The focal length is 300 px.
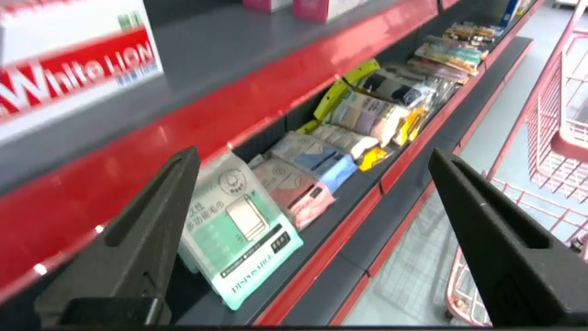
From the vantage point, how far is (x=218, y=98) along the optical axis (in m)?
0.21

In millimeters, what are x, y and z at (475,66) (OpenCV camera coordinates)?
(690, -394, 1136)

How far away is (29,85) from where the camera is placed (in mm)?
165

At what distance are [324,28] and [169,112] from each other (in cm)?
16.9

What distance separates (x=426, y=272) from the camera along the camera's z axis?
1.11 m

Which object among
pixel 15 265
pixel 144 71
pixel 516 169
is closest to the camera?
pixel 15 265

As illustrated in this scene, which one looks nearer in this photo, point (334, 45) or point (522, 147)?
point (334, 45)

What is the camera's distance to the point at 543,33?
2.65 m

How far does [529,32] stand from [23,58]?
353.3 centimetres

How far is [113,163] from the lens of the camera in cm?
17.2

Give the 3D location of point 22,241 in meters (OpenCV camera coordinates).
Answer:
(-0.133, 0.035, 0.149)

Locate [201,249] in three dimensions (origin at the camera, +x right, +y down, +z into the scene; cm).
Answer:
(-15.2, 13.1, 50.5)

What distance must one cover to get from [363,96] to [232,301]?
632mm

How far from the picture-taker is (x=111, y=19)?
182 millimetres

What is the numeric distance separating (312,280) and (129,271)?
55.8 cm

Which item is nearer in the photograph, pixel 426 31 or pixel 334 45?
pixel 334 45

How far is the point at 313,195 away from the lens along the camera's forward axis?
65.0 centimetres

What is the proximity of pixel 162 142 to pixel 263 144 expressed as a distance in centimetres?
62.8

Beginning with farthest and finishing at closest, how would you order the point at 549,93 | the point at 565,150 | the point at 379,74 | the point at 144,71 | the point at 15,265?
the point at 379,74 → the point at 549,93 → the point at 565,150 → the point at 144,71 → the point at 15,265

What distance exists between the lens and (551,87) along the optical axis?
697mm

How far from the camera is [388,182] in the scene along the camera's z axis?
0.76m

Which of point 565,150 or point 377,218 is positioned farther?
point 377,218

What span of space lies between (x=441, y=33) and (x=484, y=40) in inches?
7.51
